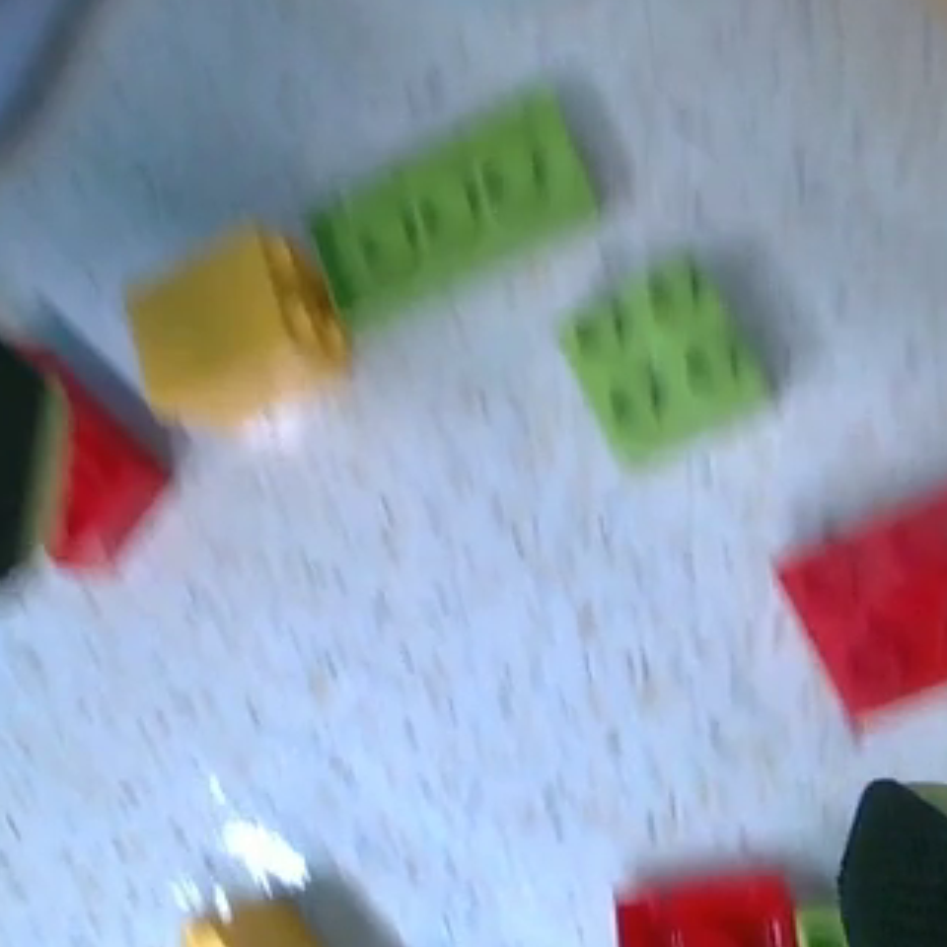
Query: Pulling a string tight with the yellow brick at [229, 321] as the anchor and the green brick at [460, 202] as the far end, which way does it stretch in the image, right or left?
Result: right
Query: Which direction, right or left, would you tug the yellow brick at [229, 321] to get it farther from the middle of the image?
Result: left
